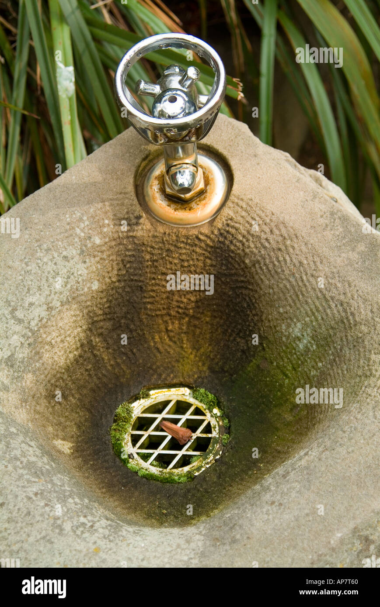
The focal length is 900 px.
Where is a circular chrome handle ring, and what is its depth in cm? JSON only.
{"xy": [167, 124], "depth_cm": 50.9}
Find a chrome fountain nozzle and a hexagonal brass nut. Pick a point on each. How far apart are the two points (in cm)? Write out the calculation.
Chrome fountain nozzle: at (175, 113), depth ≈ 51.7 cm
Hexagonal brass nut: at (185, 196), depth ≈ 57.5 cm
Difference in the image plane ≈ 4.1 cm
Depth difference = 57.5 − 51.7 = 5.8 cm
Total distance = √(difference in the image plane² + depth difference²) = √(4.1² + 5.8²) = 7.1 cm
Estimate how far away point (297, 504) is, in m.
0.475
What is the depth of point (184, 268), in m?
0.600
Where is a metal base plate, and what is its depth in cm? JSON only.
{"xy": [188, 208], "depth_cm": 58.3}
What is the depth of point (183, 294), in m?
0.608
